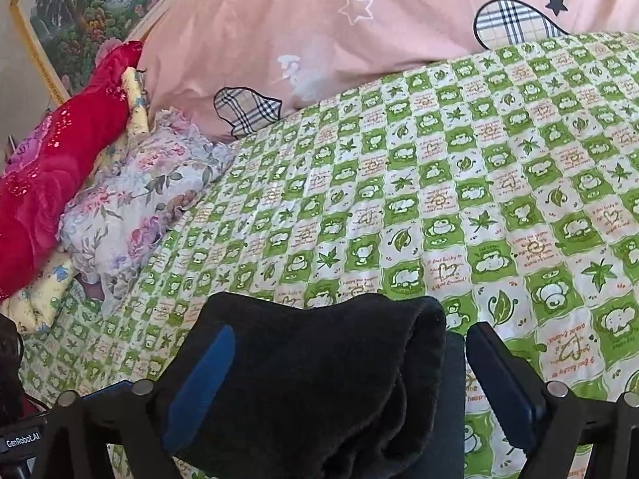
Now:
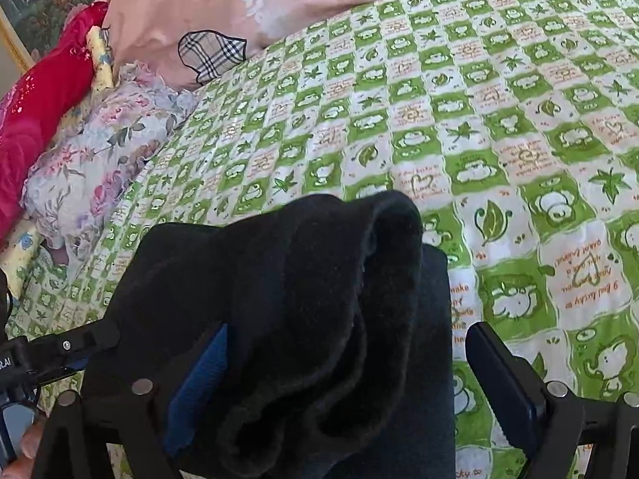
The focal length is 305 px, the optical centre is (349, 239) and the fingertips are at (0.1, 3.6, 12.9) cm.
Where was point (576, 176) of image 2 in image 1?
[572, 268]
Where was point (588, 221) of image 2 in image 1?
[576, 308]
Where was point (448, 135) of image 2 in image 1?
[470, 224]
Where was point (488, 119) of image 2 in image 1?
[504, 208]
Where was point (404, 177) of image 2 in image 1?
[433, 265]
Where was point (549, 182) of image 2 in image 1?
[550, 274]
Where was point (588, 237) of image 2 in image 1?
[575, 321]
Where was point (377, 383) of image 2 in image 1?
[415, 425]
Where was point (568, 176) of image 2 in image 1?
[565, 268]
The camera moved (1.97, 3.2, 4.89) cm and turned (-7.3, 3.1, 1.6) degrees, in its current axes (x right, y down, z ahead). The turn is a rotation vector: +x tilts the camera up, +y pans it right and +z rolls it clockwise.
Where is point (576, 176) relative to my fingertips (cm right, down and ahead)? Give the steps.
Match in image 1: (572, 268)
Lens distortion: too large to triangulate
Estimated depth ≈ 14.8 cm
Right of the camera ≈ 14.1 cm
Down from the camera ≈ -3.9 cm
Offset = (right, down, depth) − fingertips = (14.1, -3.9, 14.8) − (0.1, 3.6, 12.9) = (14.0, -7.5, 1.9) cm
Between the fingers? no
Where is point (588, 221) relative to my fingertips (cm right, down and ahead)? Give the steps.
Match in image 1: (576, 308)
Lens distortion: too large to triangulate
Estimated depth ≈ 13.0 cm
Right of the camera ≈ 13.1 cm
Down from the camera ≈ -1.0 cm
Offset = (right, down, depth) − fingertips = (13.1, -1.0, 13.0) − (0.1, 3.6, 12.9) = (13.0, -4.6, 0.1) cm
Between the fingers? no
